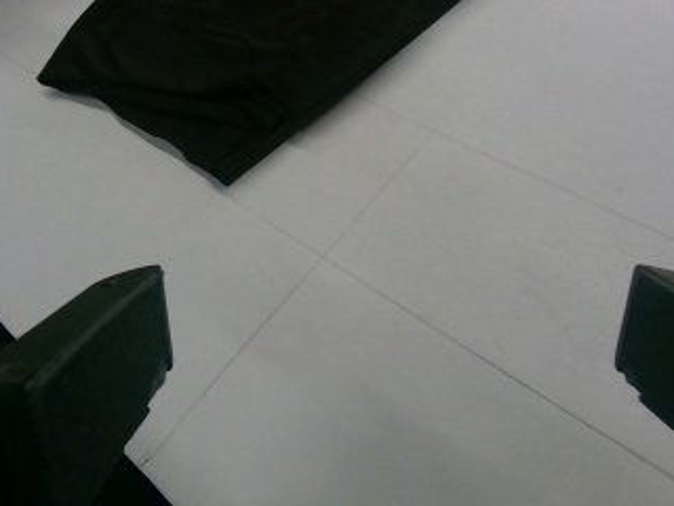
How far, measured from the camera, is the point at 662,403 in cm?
8.2

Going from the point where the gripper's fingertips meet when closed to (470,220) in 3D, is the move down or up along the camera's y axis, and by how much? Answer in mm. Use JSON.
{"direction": "up", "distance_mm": 22}

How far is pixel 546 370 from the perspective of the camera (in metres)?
0.173

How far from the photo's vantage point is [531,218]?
20.8cm

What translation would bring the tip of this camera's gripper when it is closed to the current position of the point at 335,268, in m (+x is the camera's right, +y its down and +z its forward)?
(-0.012, 0.001, 0.092)

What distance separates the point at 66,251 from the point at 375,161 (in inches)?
6.21

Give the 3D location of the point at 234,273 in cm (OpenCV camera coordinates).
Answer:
(-4.6, 0.9, 20.8)

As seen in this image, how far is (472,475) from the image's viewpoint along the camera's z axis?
6.18 inches

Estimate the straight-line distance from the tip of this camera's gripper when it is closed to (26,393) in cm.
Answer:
7.5

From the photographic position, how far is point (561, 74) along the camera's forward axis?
255mm

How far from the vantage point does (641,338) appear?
8.5cm

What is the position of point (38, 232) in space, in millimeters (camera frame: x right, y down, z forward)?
(-149, -10, 231)

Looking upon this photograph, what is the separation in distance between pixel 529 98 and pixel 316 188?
128mm

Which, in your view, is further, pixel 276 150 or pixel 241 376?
pixel 276 150

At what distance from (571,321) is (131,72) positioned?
0.271 m

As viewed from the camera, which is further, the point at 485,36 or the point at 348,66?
the point at 485,36

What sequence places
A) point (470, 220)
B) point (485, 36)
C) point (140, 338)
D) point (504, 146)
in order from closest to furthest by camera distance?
point (140, 338) → point (470, 220) → point (504, 146) → point (485, 36)

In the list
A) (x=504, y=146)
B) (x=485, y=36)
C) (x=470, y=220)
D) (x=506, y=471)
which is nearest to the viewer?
(x=506, y=471)

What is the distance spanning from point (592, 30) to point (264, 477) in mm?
301

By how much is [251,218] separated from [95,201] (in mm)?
85

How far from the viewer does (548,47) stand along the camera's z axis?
0.877 ft

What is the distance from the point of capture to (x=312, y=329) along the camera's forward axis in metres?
0.190

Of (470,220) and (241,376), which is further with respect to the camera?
(470,220)

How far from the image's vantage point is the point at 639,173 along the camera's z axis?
0.215 metres

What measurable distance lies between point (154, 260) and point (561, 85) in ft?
0.766

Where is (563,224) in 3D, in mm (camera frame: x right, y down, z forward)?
(103, -13, 205)

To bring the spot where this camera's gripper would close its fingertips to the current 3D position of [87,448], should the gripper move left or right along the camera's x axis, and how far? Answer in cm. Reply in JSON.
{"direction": "left", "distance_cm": 4.8}
